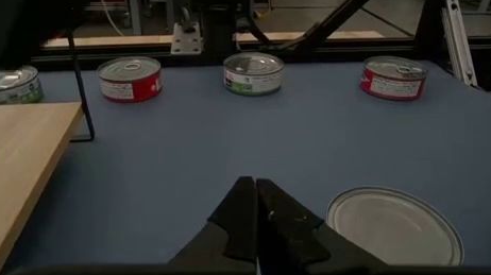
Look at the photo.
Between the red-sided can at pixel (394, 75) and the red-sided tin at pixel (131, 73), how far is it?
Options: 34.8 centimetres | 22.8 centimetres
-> 34.8 centimetres
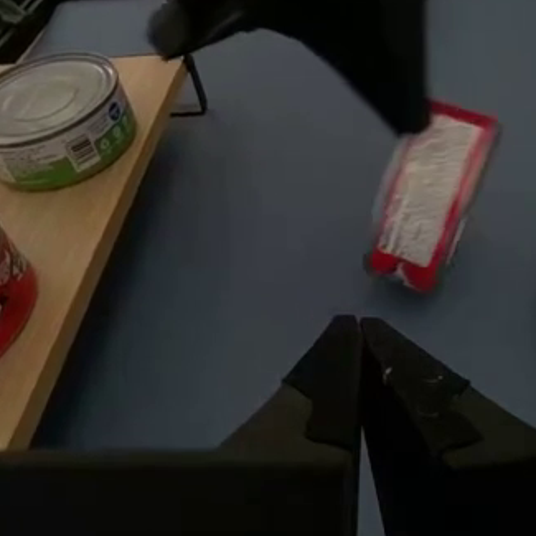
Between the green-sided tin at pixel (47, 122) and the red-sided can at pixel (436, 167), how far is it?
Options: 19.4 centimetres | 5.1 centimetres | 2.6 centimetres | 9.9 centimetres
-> 19.4 centimetres
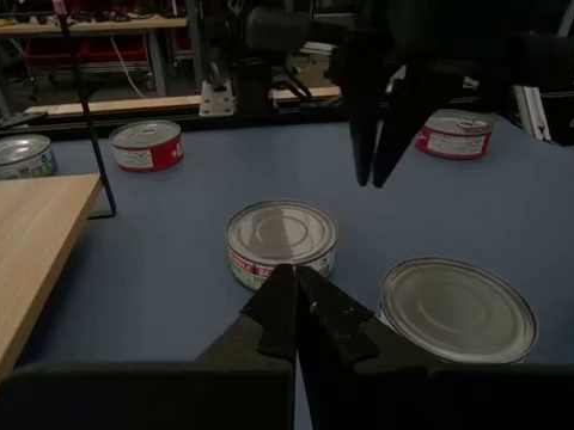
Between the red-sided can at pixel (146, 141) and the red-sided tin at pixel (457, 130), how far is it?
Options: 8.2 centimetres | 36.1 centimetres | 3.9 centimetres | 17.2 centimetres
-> 36.1 centimetres
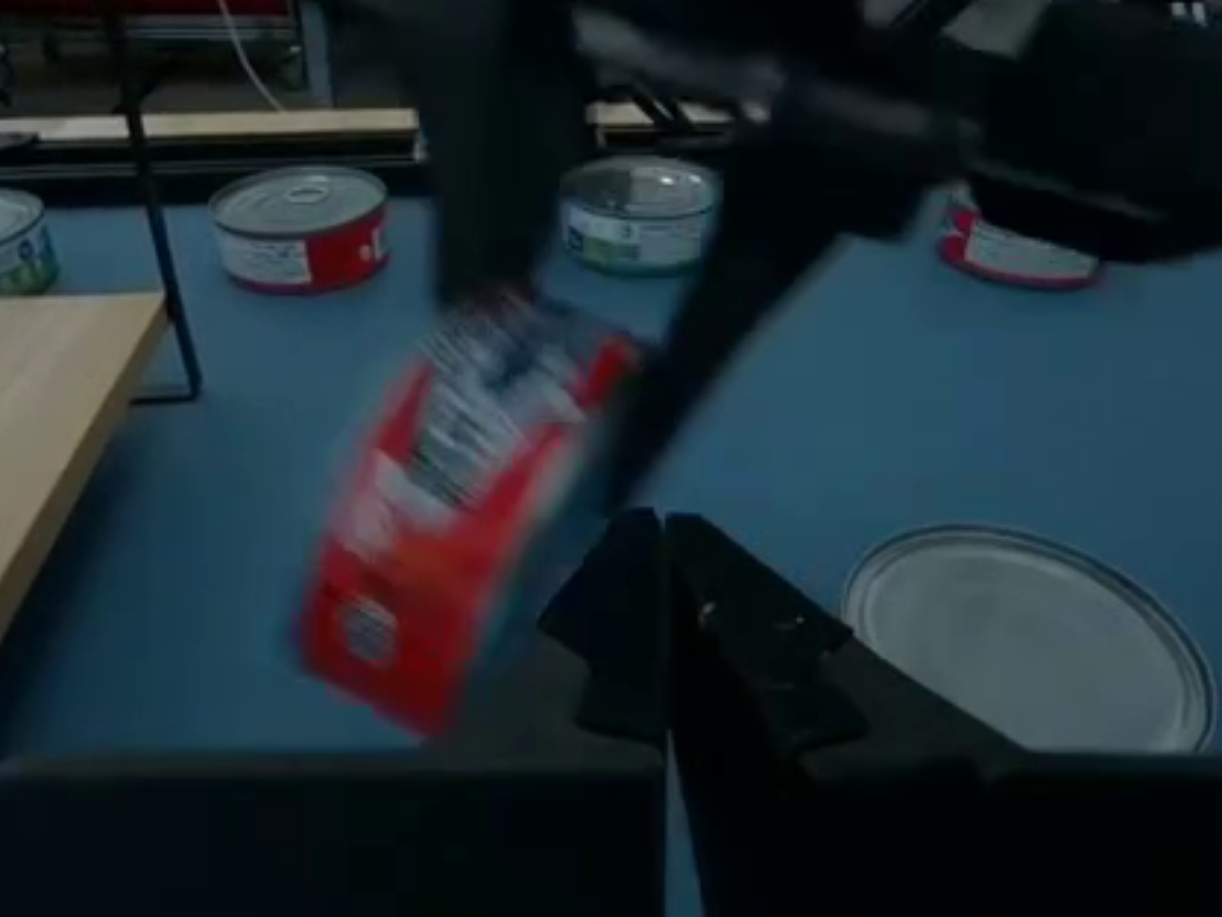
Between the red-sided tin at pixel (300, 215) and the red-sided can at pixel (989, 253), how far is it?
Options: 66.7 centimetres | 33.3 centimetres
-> 33.3 centimetres
